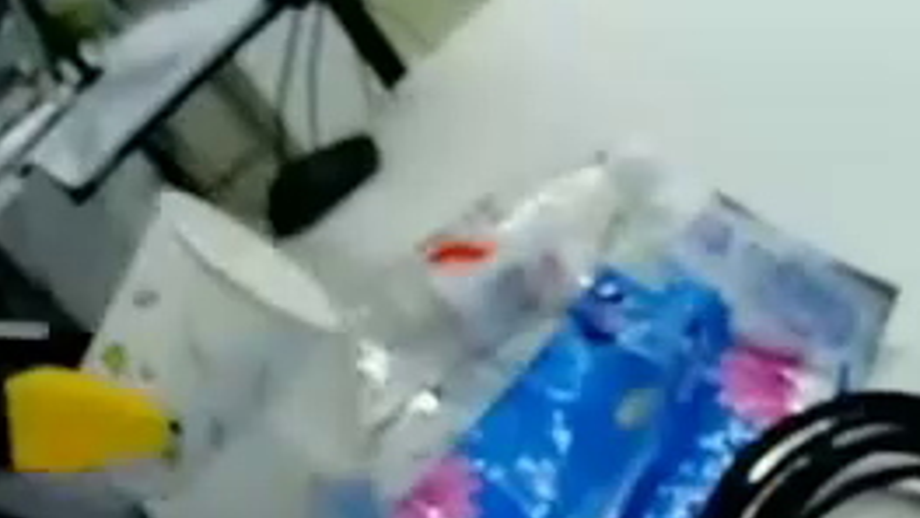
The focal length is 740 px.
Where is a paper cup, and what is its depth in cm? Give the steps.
Position in the image: (211, 327)
Opposite edges: (127, 275), (273, 401)
Apparent size = sqrt((273 - 127)**2 + (401 - 275)**2) = 193 px
Real size ~ 5.6 cm
Distance from the camera = focal length * real size / apparent size = 740 * 5.6 / 193 = 21.5 cm
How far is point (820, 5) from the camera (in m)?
0.39
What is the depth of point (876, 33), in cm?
33.9
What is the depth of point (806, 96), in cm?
33.6
